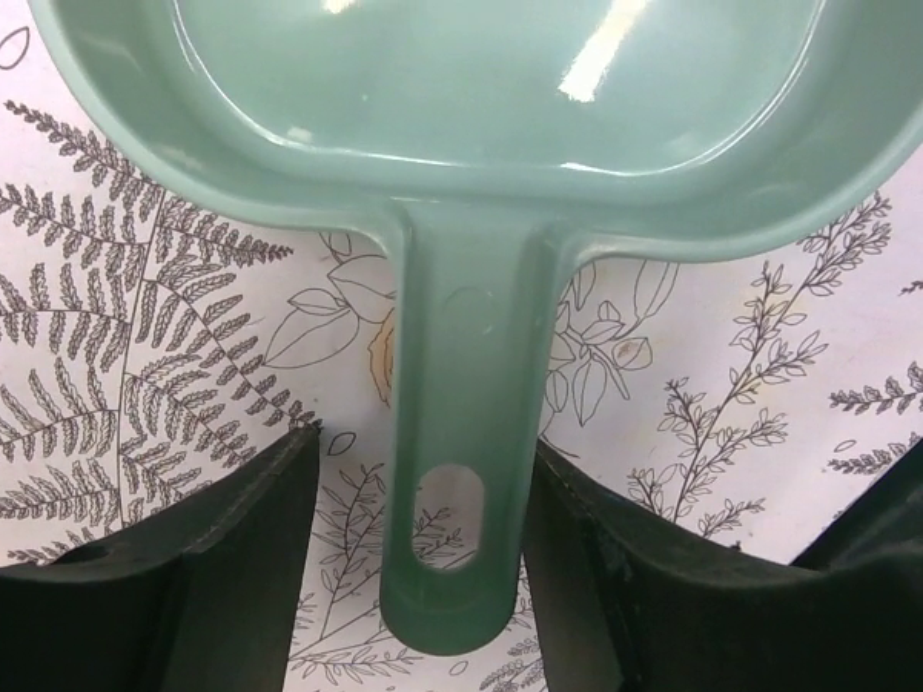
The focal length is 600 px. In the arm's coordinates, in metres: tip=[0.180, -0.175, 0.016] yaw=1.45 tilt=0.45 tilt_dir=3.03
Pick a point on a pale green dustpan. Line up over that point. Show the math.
Pale green dustpan: pixel (512, 141)
Going straight down, the gripper lands at: (413, 446)
Gap right in the picture ~ 0.020 m
Gap up in the picture ~ 0.071 m
Picture right, in the arm's axes = (cos(yaw), sin(yaw)) = (cos(1.45), sin(1.45)) = (0.121, 0.993)
Picture up, in the arm's axes = (-sin(yaw), cos(yaw)) = (-0.993, 0.121)
Move = gap right * picture right + gap up * picture up = 0.020 * (0.121, 0.993) + 0.071 * (-0.993, 0.121) = (-0.068, 0.028) m
Target = tip + move = (0.180, -0.175) + (-0.068, 0.028) = (0.112, -0.147) m
Length of the move = sqrt((-0.068)**2 + 0.028**2) = 0.074 m
Already lined up (within 0.02 m)? 0.074 >= 0.02, so no
